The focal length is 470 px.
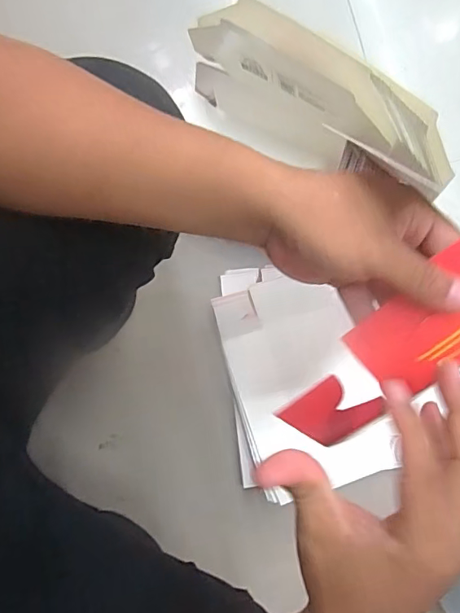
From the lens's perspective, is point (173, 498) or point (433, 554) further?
point (173, 498)

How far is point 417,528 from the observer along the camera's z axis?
0.213 m

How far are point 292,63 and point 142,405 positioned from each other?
1.591 feet

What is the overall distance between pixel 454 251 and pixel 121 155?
0.199 m

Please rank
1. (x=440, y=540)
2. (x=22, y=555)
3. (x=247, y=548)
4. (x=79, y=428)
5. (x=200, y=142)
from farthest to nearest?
(x=79, y=428)
(x=247, y=548)
(x=22, y=555)
(x=200, y=142)
(x=440, y=540)

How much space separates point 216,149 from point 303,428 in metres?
0.177

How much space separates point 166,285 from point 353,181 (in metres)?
0.461

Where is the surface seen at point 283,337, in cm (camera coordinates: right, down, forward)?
(7.6, 4.4, 66.6)

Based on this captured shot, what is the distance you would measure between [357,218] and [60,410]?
0.561 meters

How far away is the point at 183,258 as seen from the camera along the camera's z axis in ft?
2.244

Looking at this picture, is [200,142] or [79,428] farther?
[79,428]

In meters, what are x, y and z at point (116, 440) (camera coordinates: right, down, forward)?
(-0.159, 0.189, 0.678)

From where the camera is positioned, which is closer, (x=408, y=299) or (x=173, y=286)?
(x=408, y=299)

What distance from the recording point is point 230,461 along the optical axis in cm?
66.3

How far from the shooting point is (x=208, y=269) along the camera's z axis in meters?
0.688

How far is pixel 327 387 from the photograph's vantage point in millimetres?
284

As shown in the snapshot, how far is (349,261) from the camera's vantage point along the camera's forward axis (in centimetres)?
25.0

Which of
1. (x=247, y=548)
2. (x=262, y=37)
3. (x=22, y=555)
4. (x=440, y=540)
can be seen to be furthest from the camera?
(x=247, y=548)

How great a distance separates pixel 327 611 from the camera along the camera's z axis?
24.3 cm

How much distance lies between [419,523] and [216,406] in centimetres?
48.6

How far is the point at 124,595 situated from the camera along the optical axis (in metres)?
0.403

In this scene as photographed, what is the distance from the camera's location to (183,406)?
0.689 meters

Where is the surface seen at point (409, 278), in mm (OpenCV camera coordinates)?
(97, -16, 252)
